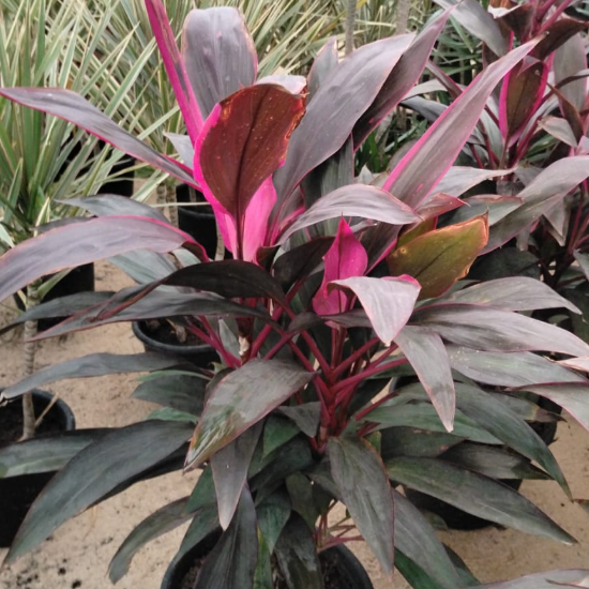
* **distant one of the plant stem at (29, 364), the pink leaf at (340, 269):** The plant stem
